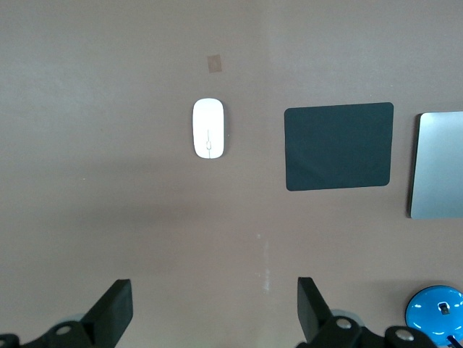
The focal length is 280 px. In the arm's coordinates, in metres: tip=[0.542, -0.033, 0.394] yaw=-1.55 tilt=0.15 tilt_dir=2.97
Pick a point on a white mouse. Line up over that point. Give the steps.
White mouse: pixel (207, 109)
Spot straight below the gripper: (234, 160)
Gap right in the picture ≈ -0.047 m
Gap up in the picture ≈ 0.100 m
Picture right, in the arm's axes = (cos(yaw), sin(yaw)) = (cos(-1.55), sin(-1.55)) = (0.021, -1.000)
Picture up, in the arm's axes = (-sin(yaw), cos(yaw)) = (1.000, 0.021)
Move = gap right · picture right + gap up · picture up = -0.047 · (0.021, -1.000) + 0.100 · (1.000, 0.021) = (0.099, 0.049) m
Goal = tip + move = (0.542, -0.033) + (0.099, 0.049) = (0.641, 0.016) m
Length of the move = √(0.099² + 0.049²) = 0.110 m
Lined up to begin with (within 0.02 m)? 0.110 ≥ 0.02, so no
